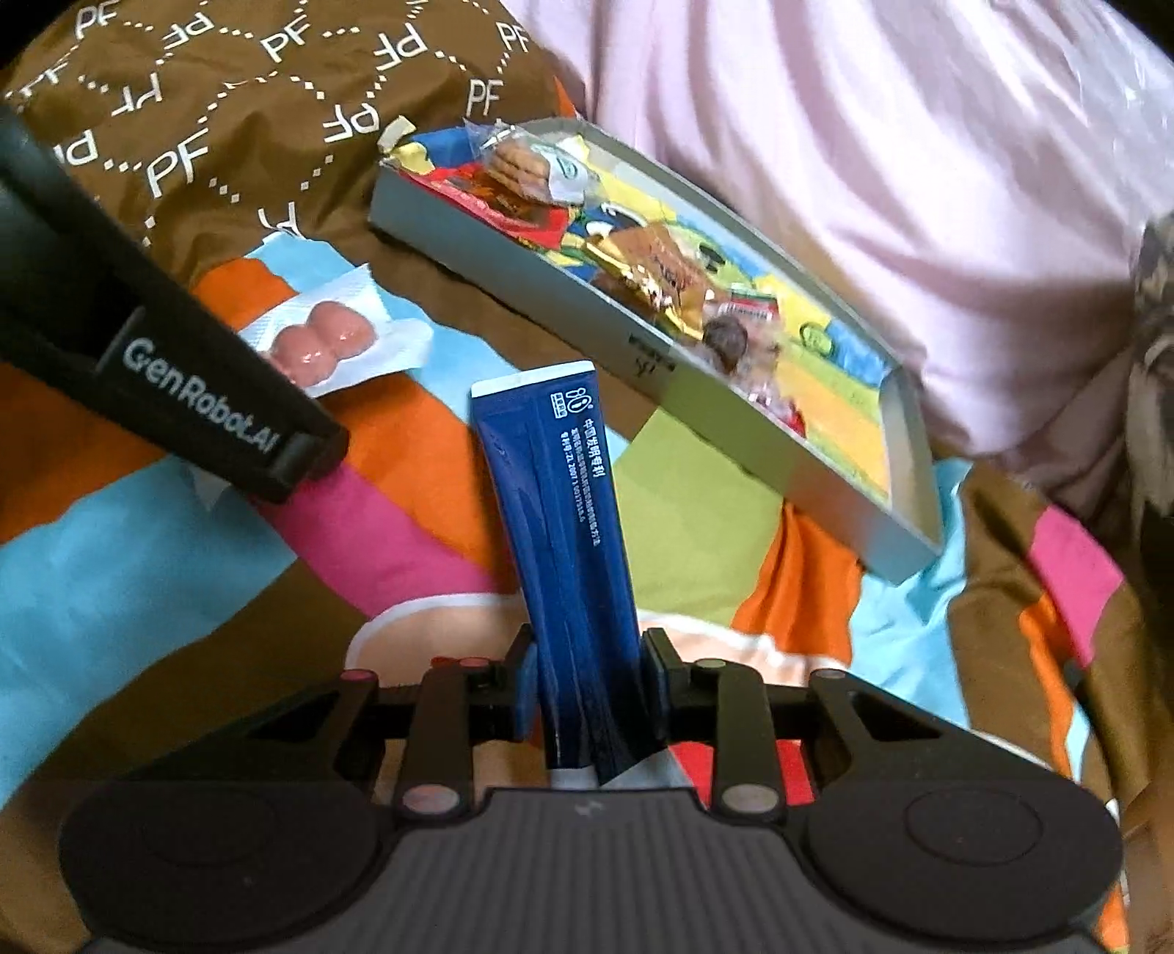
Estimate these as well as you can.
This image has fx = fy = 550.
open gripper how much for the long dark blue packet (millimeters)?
28 millimetres

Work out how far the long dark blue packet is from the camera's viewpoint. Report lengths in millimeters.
158 millimetres

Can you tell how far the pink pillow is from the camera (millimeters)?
332 millimetres

